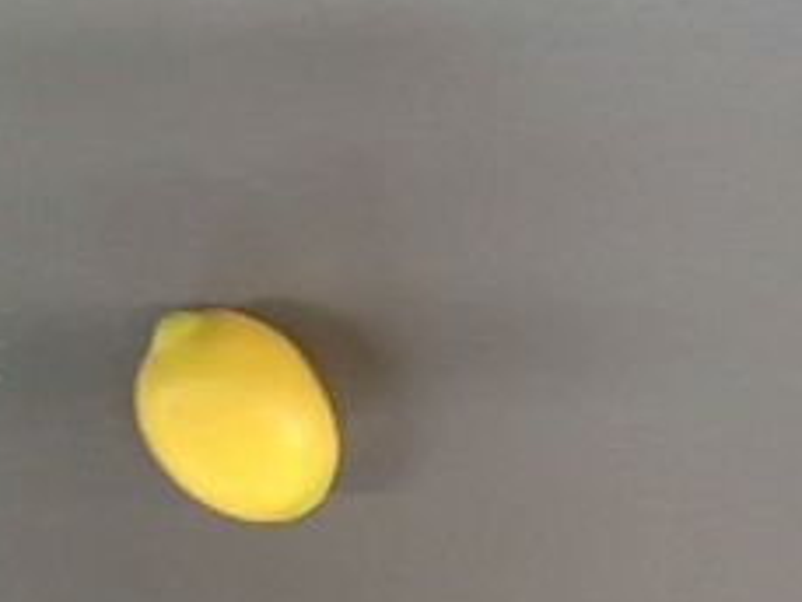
the smooth yellow lemon width across = 2.8 inches
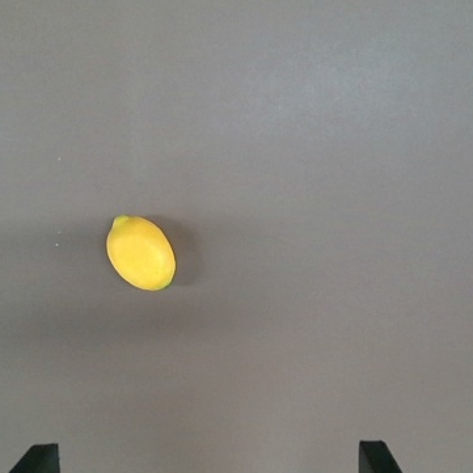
the lemon width across = 2.5 inches
